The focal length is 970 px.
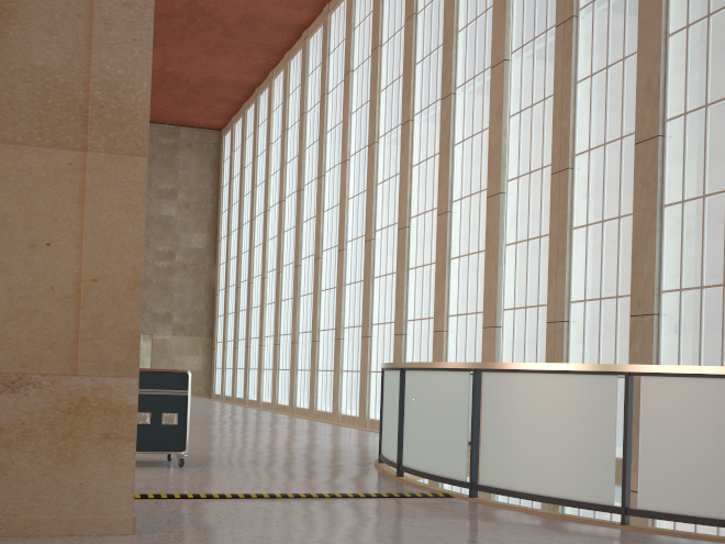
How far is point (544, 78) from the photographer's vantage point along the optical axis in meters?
24.2

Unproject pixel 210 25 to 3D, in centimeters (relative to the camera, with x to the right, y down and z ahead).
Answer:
(-699, -1124, 4549)

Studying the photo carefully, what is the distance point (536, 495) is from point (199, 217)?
5427 cm

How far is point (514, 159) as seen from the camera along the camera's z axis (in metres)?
25.4

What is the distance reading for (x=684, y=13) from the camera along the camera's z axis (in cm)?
1924

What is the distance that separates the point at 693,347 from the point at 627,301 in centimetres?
233

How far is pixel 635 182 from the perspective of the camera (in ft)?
65.7

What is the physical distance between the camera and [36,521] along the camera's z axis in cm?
851

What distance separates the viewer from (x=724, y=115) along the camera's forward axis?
58.6 ft

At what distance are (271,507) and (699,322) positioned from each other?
10.2 metres

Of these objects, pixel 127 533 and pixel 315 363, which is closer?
pixel 127 533

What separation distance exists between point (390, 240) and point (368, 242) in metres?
1.86

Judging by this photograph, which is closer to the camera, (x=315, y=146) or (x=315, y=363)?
(x=315, y=363)

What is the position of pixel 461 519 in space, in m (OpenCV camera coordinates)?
(1.10, 2.73, 10.58)

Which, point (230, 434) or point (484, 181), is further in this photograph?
point (484, 181)

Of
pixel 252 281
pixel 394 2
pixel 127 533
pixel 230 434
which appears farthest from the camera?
pixel 252 281

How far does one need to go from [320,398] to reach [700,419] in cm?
3084

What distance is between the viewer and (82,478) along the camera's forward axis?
8706mm

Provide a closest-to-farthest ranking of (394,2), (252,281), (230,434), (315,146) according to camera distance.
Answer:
1. (230,434)
2. (394,2)
3. (315,146)
4. (252,281)

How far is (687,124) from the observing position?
61.9 ft

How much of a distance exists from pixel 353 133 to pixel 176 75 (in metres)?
18.3

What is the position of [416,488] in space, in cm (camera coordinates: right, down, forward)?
(76, 302, 1339)

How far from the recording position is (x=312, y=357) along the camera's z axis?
4119cm
